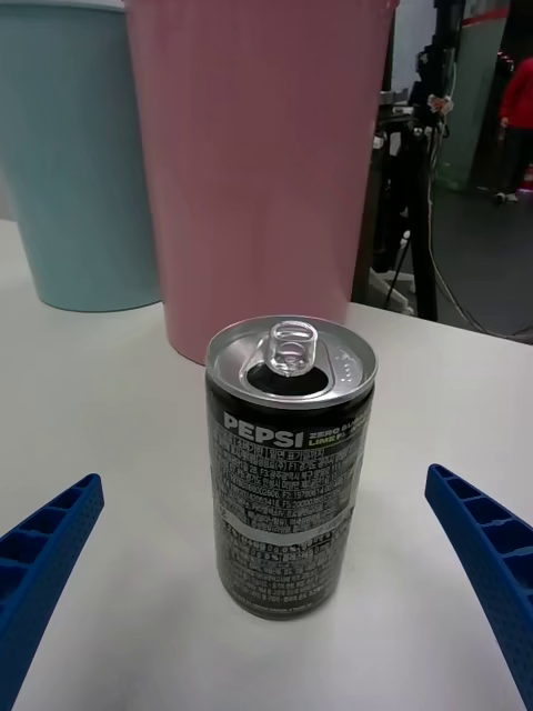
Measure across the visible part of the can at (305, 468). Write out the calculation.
Physical size ≈ 4.9 cm
Edge pixels: (211, 468), (361, 468)
Apparent size = 361 - 211 = 150 px
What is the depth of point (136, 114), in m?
0.33
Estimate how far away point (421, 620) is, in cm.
16.4
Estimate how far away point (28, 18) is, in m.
0.28
